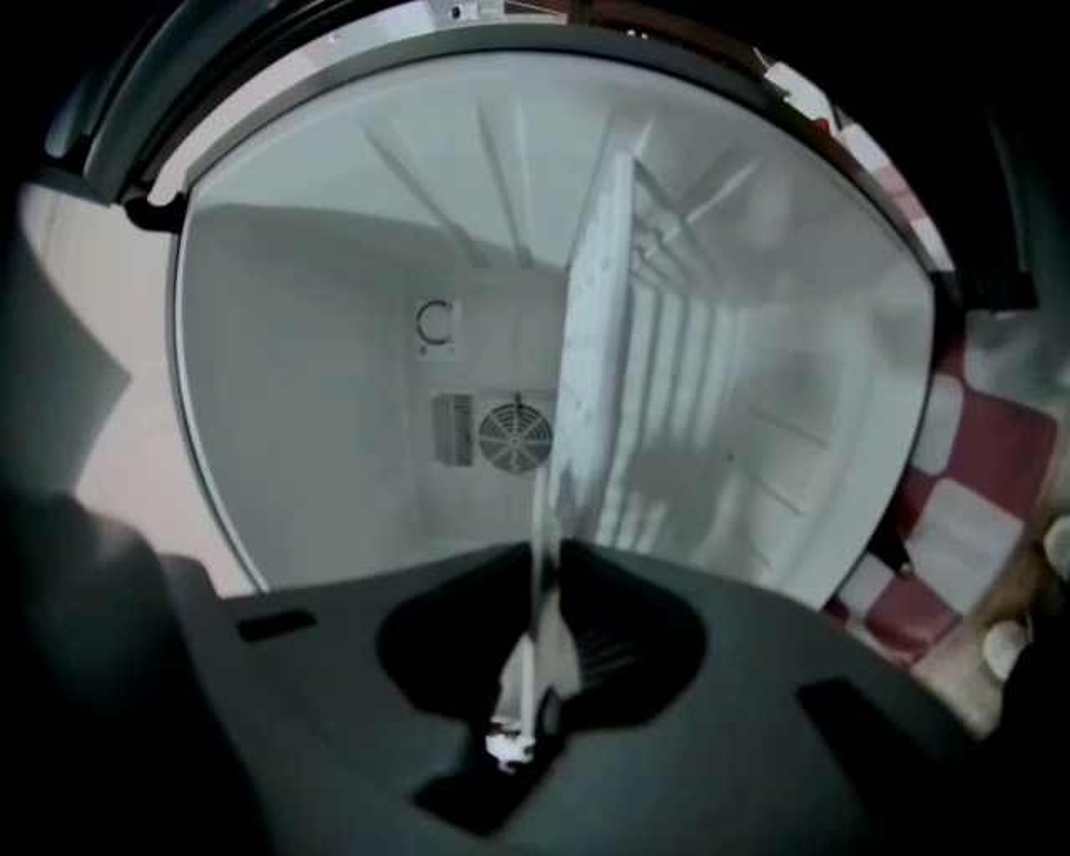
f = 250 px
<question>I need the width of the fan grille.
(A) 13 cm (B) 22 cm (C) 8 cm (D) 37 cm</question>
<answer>C</answer>
